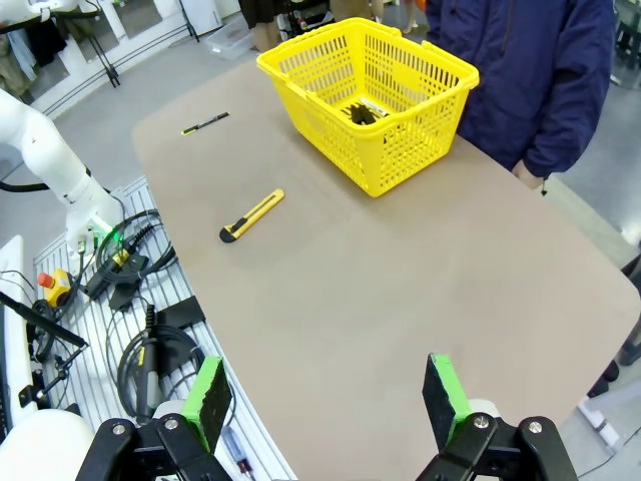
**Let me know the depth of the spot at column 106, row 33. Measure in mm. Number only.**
2795

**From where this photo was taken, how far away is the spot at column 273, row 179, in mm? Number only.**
736

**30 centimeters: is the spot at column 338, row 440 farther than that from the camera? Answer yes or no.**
yes

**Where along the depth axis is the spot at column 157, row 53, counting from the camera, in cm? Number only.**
323

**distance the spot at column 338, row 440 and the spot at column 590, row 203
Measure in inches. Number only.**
65

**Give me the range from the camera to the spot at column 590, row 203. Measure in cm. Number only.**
136

